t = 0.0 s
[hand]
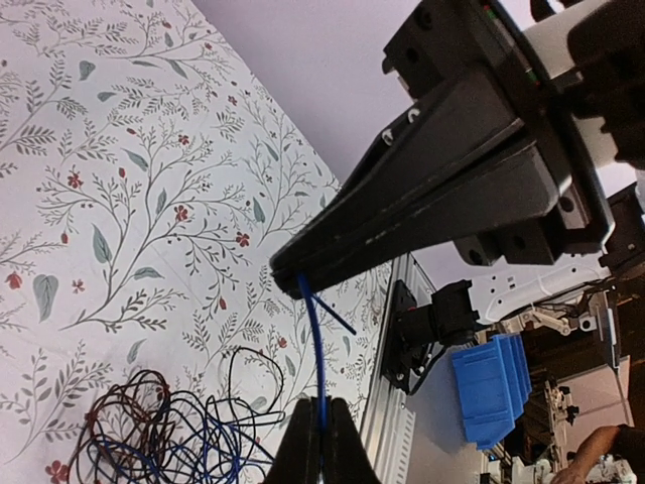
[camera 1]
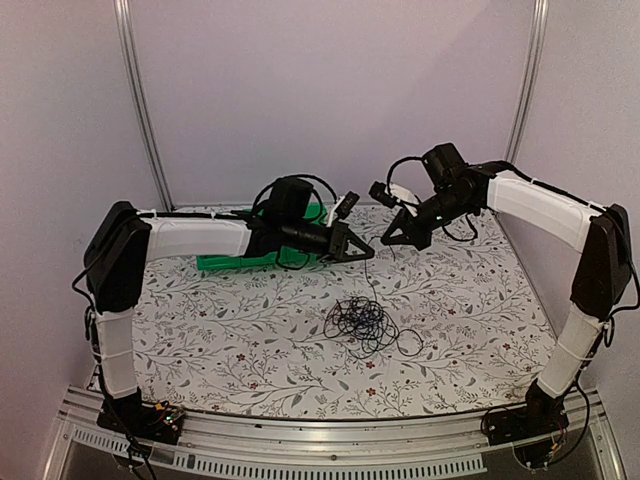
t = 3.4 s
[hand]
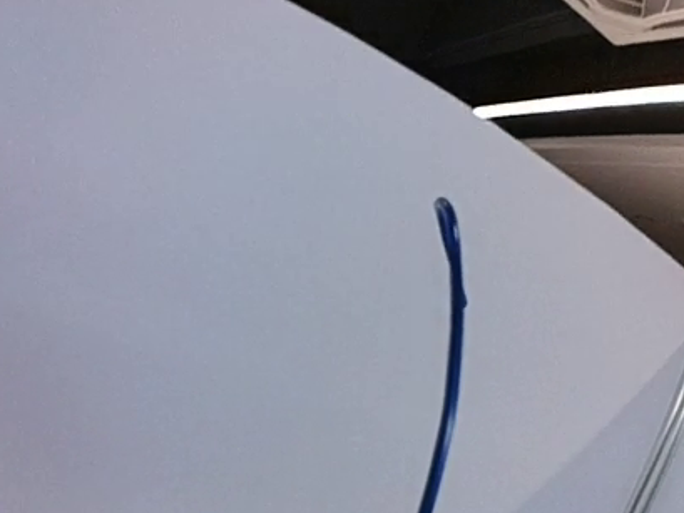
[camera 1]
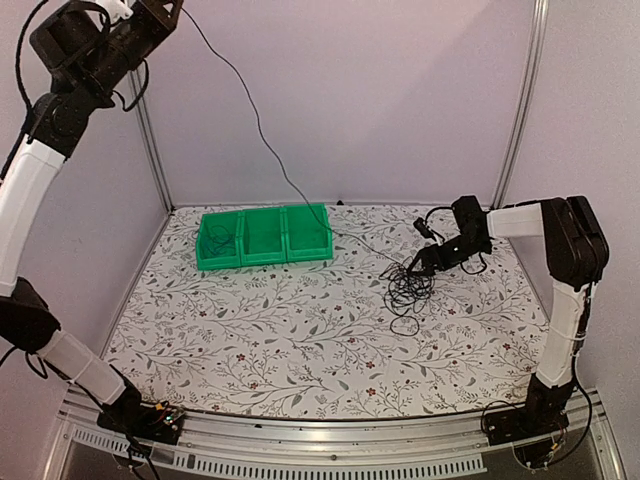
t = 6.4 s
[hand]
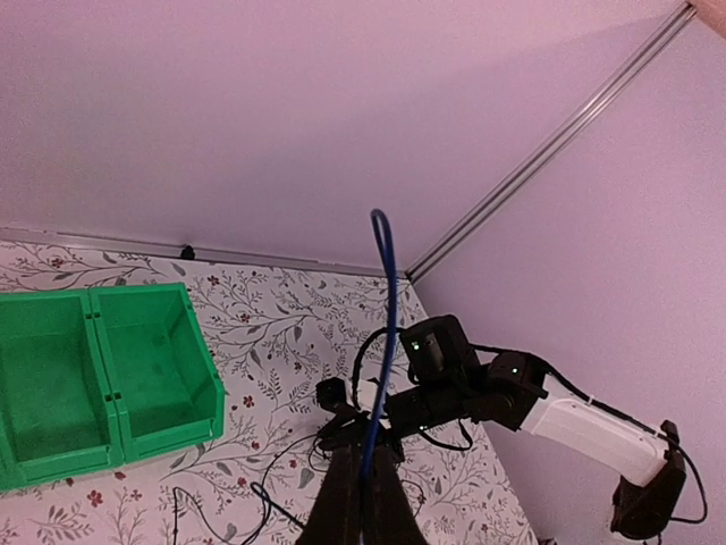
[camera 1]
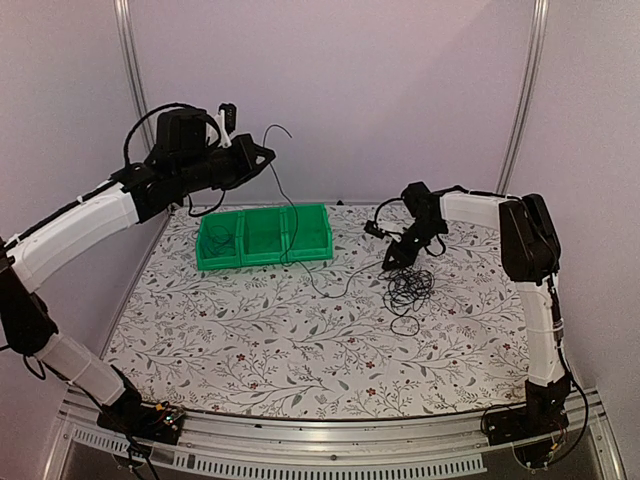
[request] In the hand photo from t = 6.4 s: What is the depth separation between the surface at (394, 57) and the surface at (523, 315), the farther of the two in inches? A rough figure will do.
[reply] It's 13 inches deeper.
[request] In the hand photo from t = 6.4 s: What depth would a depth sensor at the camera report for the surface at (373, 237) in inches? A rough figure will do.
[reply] Looks like 31 inches.
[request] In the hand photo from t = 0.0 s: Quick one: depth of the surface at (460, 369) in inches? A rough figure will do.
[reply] Roughly 26 inches.
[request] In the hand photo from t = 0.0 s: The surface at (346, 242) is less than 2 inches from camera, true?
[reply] no
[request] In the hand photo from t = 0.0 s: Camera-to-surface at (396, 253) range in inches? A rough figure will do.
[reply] It's about 3 inches away.
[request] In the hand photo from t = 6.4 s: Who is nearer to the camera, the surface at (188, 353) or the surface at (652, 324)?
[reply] The surface at (188, 353).
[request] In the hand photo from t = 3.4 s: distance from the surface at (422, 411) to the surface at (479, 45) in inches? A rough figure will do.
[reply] Estimated: 123 inches.
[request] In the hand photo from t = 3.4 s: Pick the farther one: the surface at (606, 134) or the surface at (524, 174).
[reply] The surface at (606, 134) is further away.
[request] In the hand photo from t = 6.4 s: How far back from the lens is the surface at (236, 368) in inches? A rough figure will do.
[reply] Depth: 19 inches.
